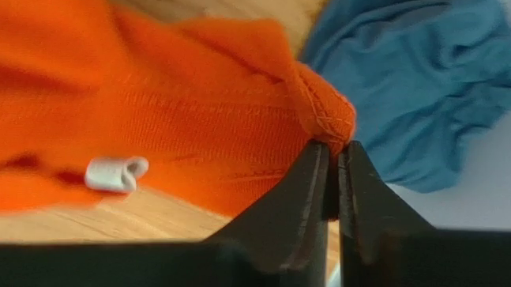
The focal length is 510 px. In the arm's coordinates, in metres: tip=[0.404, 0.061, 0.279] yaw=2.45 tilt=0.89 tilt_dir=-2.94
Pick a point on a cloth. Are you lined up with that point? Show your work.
Cloth: pixel (413, 47)
Spot straight below the gripper: (107, 50)
Offset right in the image ≈ 0.236 m
Offset up in the image ≈ -0.016 m
Image right, in the arm's axes = (cos(yaw), sin(yaw)) = (cos(2.45), sin(2.45)) = (-0.770, 0.638)
Image up, in the arm's axes = (-sin(yaw), cos(yaw)) = (-0.638, -0.770)
Move = offset right · image right + offset up · image up = 0.236 · (-0.770, 0.638) + (-0.016) · (-0.638, -0.770) = (-0.172, 0.163) m
Goal = tip + move = (0.404, 0.061) + (-0.172, 0.163) = (0.232, 0.224) m
Length of the move = √((-0.172)² + 0.163²) = 0.237 m
Lined up (within 0.02 m)? 0.237 ≥ 0.02, so no
